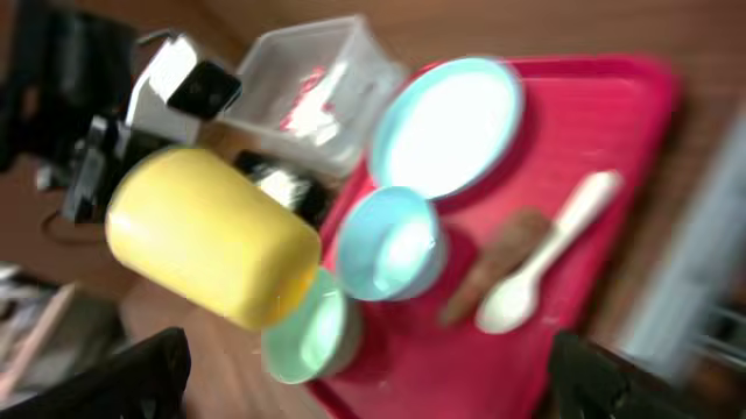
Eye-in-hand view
Question: Looking at this wrist-camera photo, should the end effector go up or down to be pointed right at the red tray near x=431, y=373?
Answer: Down

Question: Is the pale blue plate near x=447, y=129 still farther away than 22 centimeters along the line the tool tip is pointing?
Answer: Yes

Question: Lateral offset, tool tip to the red tray near x=431, y=373?
Answer: 5.3 centimeters right

